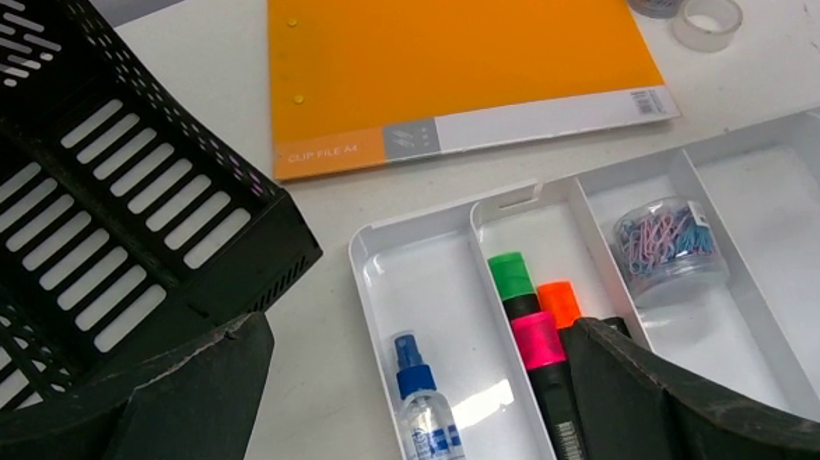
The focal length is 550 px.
Input: Determine the left-right offset of the paperclip jar near (669, 257) from the fingertips. Use a full sentence.
Output: The side-to-side move that centers the gripper on the paperclip jar near (669, 257) is 5.8 inches right.
Input: Which way should the end effector shift to line up with the white compartmented tray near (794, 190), left or right? Use a full sentence.
Output: The lateral correction needed for the white compartmented tray is to the right.
Input: For this image, determine the depth of the paperclip jar near (669, 257). Use a full sentence.
Output: Along the camera's viewing axis, the paperclip jar near (669, 257) is 13.2 inches out.
Input: Estimate how far from the lens the white compartmented tray is. Use a full sentence.
Output: Measured from the camera, the white compartmented tray is 15.9 inches away.
